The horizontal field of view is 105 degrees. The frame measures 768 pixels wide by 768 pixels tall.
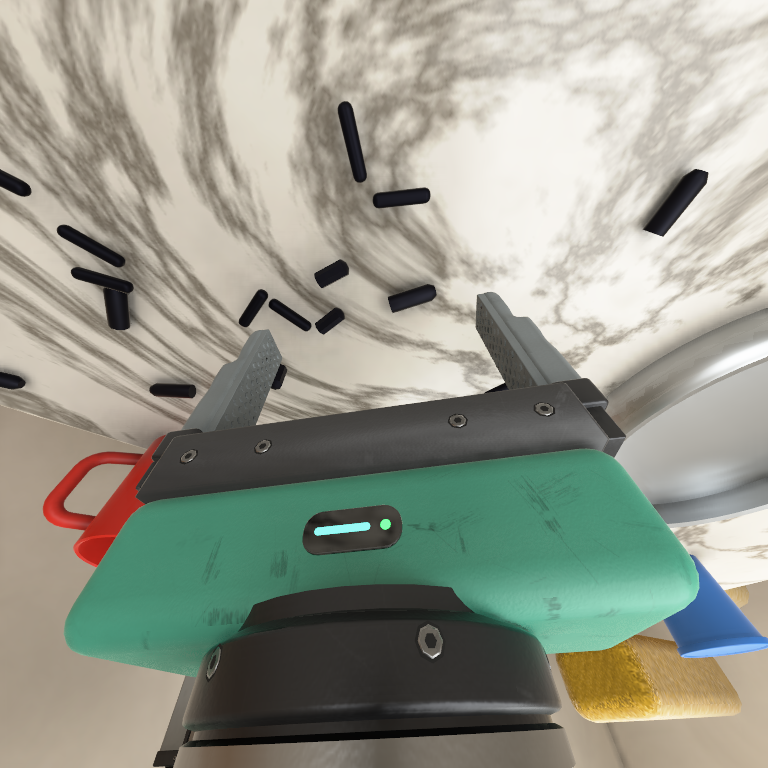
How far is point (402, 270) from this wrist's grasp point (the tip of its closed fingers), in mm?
59

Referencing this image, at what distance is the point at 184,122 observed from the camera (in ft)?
0.477

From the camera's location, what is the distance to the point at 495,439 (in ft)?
0.219

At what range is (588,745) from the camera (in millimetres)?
1513

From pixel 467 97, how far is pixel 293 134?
8.8 cm

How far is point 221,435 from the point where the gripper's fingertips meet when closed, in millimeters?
99

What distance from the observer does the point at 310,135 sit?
15.0cm

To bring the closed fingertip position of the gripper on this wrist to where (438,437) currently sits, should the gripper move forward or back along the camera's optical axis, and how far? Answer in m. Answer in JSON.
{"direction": "back", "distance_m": 0.092}

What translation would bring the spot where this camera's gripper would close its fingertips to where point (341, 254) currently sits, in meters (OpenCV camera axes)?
(-0.021, -0.052, 0.026)

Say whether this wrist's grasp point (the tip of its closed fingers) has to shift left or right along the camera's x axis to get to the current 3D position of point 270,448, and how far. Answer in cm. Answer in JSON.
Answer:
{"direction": "left", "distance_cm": 2.3}

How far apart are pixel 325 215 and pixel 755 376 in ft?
1.270

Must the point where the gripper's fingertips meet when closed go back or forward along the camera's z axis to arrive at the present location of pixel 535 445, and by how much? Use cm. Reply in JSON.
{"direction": "back", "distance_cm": 9.8}

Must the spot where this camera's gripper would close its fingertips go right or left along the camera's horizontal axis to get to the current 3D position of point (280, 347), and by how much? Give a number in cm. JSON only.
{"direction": "left", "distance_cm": 7.5}

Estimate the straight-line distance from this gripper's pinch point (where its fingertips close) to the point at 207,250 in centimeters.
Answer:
11.9

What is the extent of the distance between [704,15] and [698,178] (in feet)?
0.215

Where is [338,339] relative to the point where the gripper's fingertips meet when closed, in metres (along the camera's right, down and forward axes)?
(-0.029, -0.004, 0.066)

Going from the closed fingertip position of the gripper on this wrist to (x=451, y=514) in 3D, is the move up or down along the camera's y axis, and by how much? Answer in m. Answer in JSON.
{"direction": "down", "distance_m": 0.055}

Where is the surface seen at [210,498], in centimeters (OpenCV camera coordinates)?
(-4.0, 2.6, 6.7)

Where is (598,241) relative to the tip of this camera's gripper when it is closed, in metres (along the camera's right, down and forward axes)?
(0.143, -0.060, 0.026)

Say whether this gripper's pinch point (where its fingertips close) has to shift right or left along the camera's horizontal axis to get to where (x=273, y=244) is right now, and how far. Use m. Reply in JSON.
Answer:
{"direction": "left", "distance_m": 0.063}
